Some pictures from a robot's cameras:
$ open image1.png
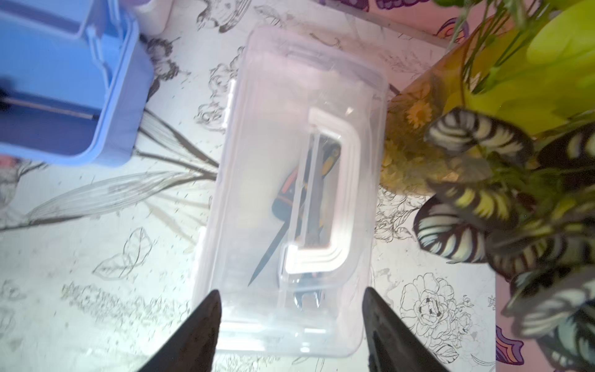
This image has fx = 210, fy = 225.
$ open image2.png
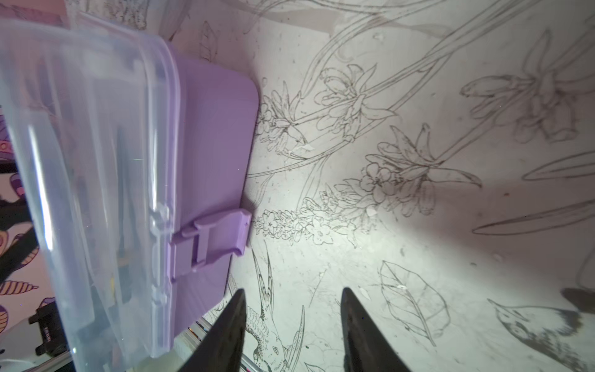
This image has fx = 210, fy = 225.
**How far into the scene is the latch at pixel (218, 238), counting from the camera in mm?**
About 182 mm

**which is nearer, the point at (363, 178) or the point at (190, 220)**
The point at (363, 178)

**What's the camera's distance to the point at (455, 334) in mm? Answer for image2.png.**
About 115 mm

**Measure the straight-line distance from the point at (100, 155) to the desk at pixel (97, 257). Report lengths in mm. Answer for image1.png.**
About 116 mm

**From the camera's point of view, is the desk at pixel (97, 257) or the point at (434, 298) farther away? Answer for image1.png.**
The point at (434, 298)

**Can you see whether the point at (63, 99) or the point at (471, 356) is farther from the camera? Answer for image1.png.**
The point at (471, 356)

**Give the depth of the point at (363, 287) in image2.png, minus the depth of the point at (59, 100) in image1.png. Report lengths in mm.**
-104 mm

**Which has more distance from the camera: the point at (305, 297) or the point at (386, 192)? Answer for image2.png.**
The point at (305, 297)

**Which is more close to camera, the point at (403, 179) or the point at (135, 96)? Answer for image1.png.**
The point at (135, 96)

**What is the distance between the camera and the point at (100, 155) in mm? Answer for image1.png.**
About 209 mm

